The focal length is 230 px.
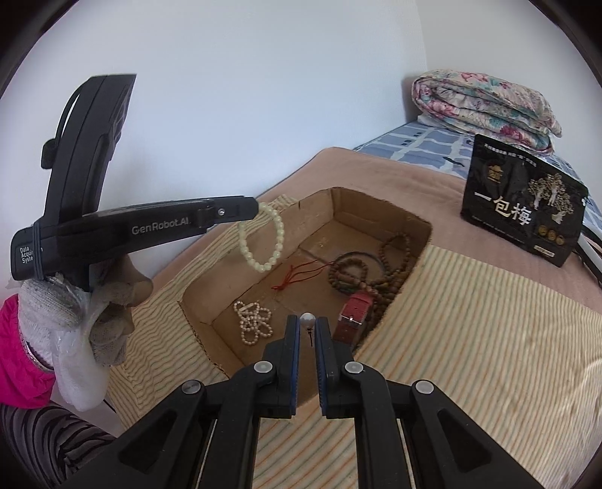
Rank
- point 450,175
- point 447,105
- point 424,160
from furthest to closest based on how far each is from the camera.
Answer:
point 447,105, point 424,160, point 450,175

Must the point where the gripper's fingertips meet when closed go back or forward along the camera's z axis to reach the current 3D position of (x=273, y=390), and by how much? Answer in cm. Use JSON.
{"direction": "back", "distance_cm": 6.2}

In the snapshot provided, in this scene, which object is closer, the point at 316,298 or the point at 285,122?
the point at 316,298

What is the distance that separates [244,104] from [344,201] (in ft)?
0.96

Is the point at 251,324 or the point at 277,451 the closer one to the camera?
the point at 277,451

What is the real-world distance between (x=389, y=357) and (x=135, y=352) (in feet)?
1.11

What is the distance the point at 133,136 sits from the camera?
0.26m

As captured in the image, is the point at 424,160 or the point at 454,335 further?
the point at 424,160

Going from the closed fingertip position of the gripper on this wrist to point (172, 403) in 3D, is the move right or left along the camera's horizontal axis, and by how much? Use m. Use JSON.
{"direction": "left", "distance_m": 0.040}

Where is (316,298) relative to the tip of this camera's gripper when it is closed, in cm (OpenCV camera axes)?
(1.5, 0.6, 13.8)

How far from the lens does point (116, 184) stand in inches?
10.70

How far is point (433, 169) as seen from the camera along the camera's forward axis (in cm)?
48.4

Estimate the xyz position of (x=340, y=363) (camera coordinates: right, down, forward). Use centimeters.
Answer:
(1.4, 3.7, 7.8)

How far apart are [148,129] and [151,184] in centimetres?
9.8

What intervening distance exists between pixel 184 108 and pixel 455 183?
22.02 inches

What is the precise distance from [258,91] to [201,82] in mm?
131

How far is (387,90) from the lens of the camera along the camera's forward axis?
69.9 centimetres

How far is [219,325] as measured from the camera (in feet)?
0.85

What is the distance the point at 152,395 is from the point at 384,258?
1.127 feet

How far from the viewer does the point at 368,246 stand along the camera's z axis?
310mm

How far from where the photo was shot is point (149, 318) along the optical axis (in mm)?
296

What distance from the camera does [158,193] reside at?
0.34m

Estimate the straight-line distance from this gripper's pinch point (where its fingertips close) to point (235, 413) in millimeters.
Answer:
81

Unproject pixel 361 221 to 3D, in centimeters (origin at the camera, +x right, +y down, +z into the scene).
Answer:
(8.5, -5.7, 32.6)

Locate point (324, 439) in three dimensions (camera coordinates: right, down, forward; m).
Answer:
(0.019, 0.159, 0.162)

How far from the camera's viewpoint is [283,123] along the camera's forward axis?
18.28 inches

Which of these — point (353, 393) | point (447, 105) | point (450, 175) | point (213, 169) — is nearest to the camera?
point (353, 393)
